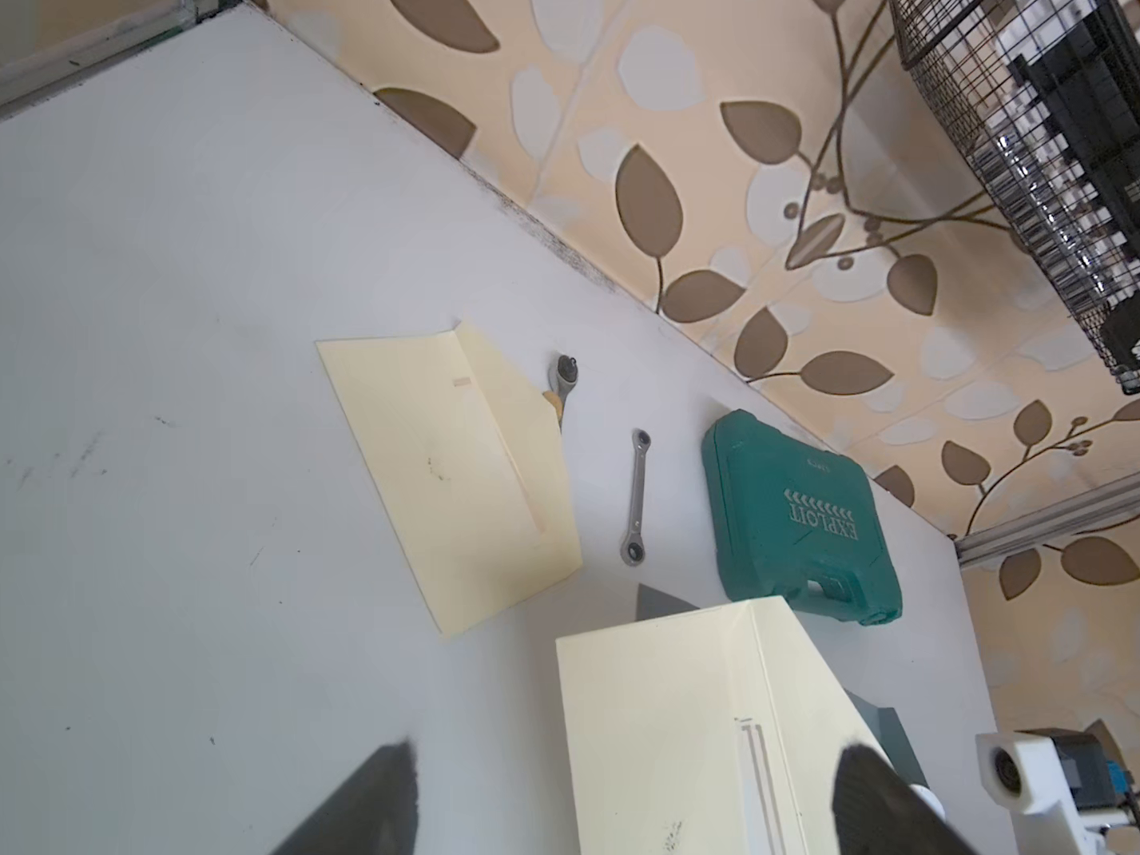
(1) In which direction, leftward or rightward from the camera, would a sideways sweep of the cream envelope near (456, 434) bring it into contact with the spanner?
Solution: rightward
(2) Which direction, left or right from the camera's perspective, does the spanner travel if someone pushes it directly toward the cream envelope?
Solution: left
